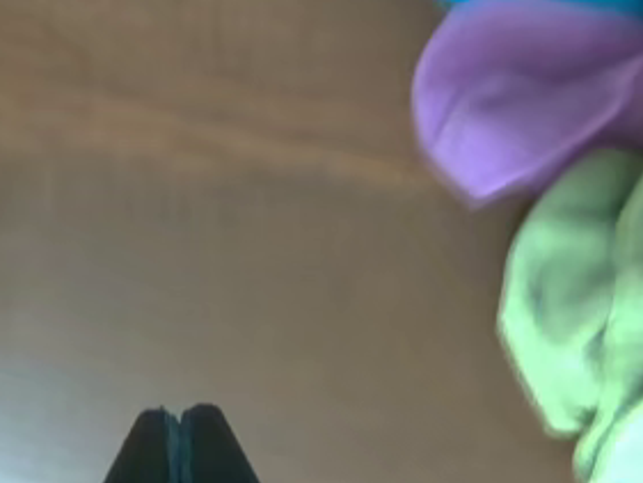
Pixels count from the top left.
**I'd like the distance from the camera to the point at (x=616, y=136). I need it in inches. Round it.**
Around 14 in.

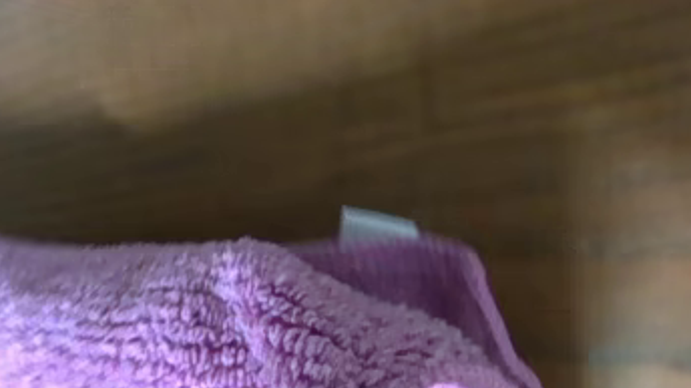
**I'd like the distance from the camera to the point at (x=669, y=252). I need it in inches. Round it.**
Around 6 in.

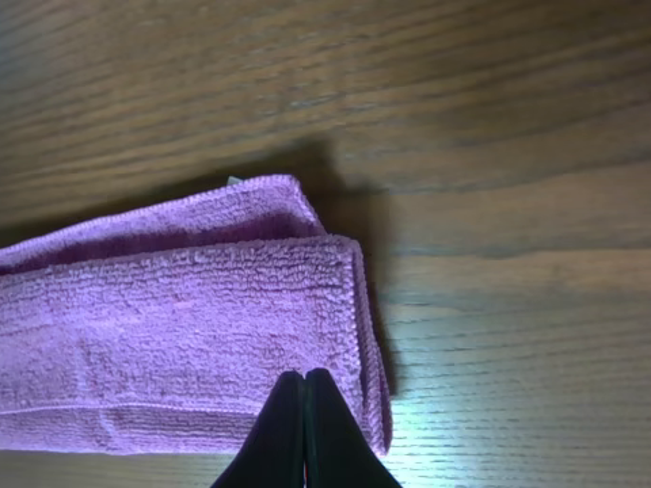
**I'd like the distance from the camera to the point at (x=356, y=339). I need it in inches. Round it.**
Around 6 in.

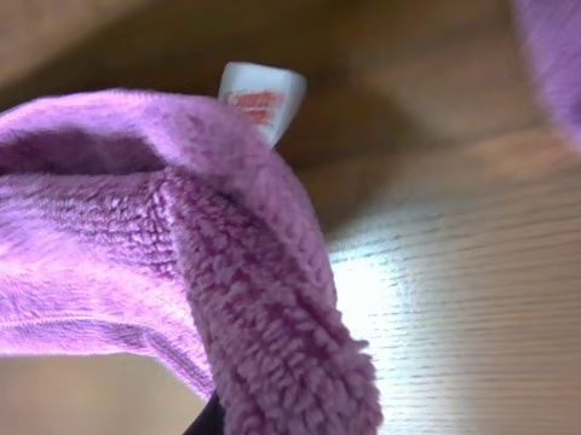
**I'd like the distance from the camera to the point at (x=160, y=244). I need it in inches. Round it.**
Around 5 in.

